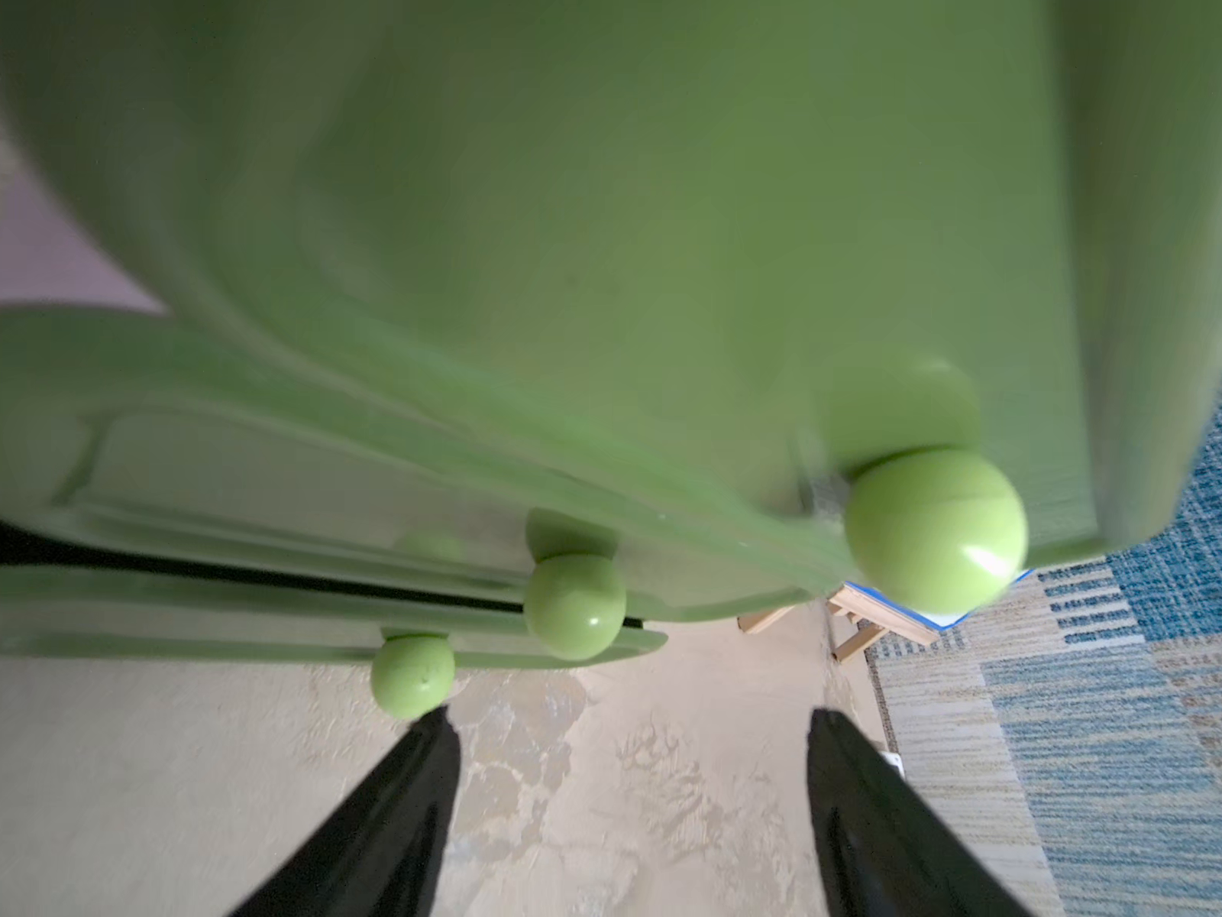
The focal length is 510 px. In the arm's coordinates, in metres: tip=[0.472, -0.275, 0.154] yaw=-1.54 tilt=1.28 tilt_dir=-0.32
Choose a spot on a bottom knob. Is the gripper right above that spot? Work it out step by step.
Bottom knob: at (412, 675)
Going straight down, the gripper lands at: (329, 787)
Error right in the image ≈ -0.007 m, ignoring height (the point only appears right of the landing spot because of the viewpoint)
Error up in the image ≈ 0.021 m
Image right, in the arm's axes = (cos(yaw), sin(yaw)) = (cos(-1.54), sin(-1.54)) = (0.031, -1.000)
Image up, in the arm's axes = (-sin(yaw), cos(yaw)) = (1.000, 0.031)
Move = error right × image right + error up × image up = -0.007 × (0.031, -1.000) + 0.021 × (1.000, 0.031) = (0.021, 0.008) m
Target = tip + move = (0.472, -0.275) + (0.021, 0.008) = (0.493, -0.267) m
Length of the move = √(0.021² + 0.008²) = 0.022 m
Lined up (within 0.02 m)? 0.022 ≥ 0.02, so no
